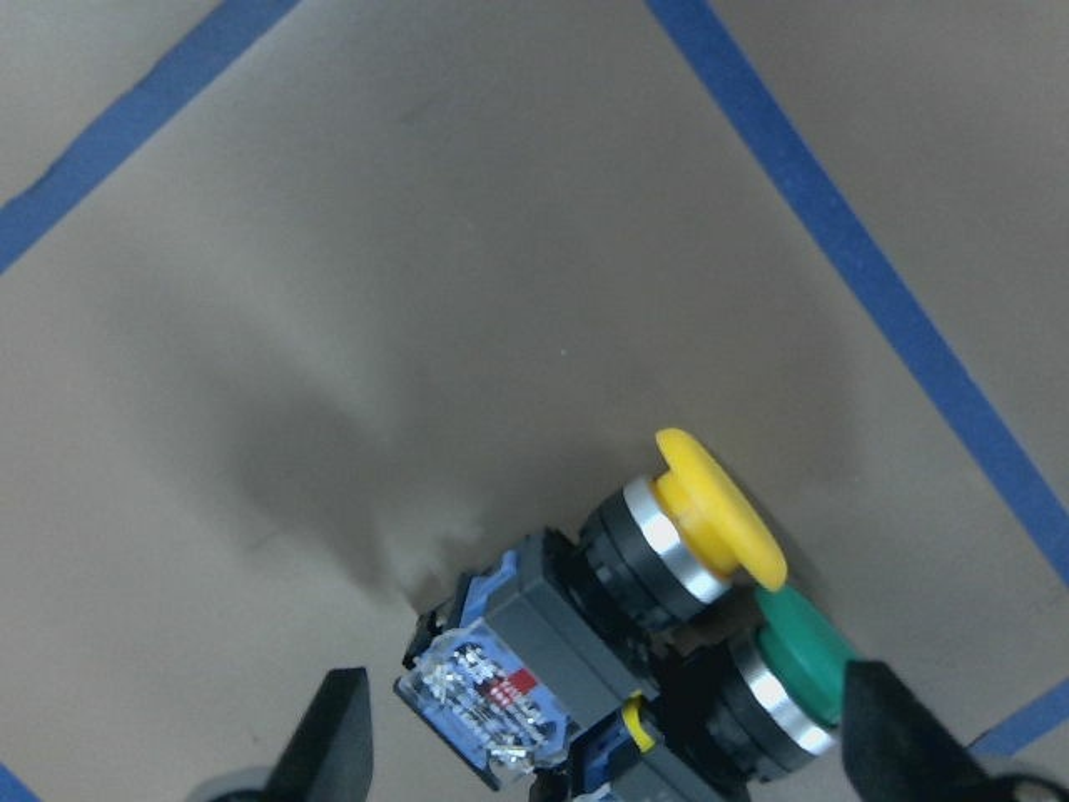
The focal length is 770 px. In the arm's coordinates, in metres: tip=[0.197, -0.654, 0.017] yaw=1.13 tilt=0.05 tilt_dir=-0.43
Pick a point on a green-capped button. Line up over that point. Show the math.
Green-capped button: at (800, 662)
Going straight down, the gripper lands at: (598, 677)
Error right in the picture ≈ 0.042 m
Error up in the picture ≈ 0.003 m
Picture right, in the arm's axes = (cos(yaw), sin(yaw)) = (cos(1.13), sin(1.13)) = (0.427, 0.904)
Picture up, in the arm's axes = (-sin(yaw), cos(yaw)) = (-0.904, 0.427)
Move = error right × picture right + error up × picture up = 0.042 × (0.427, 0.904) + 0.003 × (-0.904, 0.427) = (0.015, 0.039) m
Goal = tip + move = (0.197, -0.654) + (0.015, 0.039) = (0.212, -0.615) m
Length of the move = √(0.015² + 0.039²) = 0.042 m
Lined up before moving (within 0.02 m)? 0.042 ≥ 0.02, so no
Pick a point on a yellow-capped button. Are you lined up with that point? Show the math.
Yellow-capped button: at (712, 527)
Going straight down, the gripper lands at: (598, 677)
Error right in the picture ≈ 0.023 m
Error up in the picture ≈ 0.033 m
Picture right, in the arm's axes = (cos(yaw), sin(yaw)) = (cos(1.13), sin(1.13)) = (0.427, 0.904)
Picture up, in the arm's axes = (-sin(yaw), cos(yaw)) = (-0.904, 0.427)
Move = error right × picture right + error up × picture up = 0.023 × (0.427, 0.904) + 0.033 × (-0.904, 0.427) = (-0.020, 0.035) m
Goal = tip + move = (0.197, -0.654) + (-0.020, 0.035) = (0.177, -0.619) m
Length of the move = √((-0.020)² + 0.035²) = 0.040 m
Lined up (within 0.02 m)? 0.040 ≥ 0.02, so no
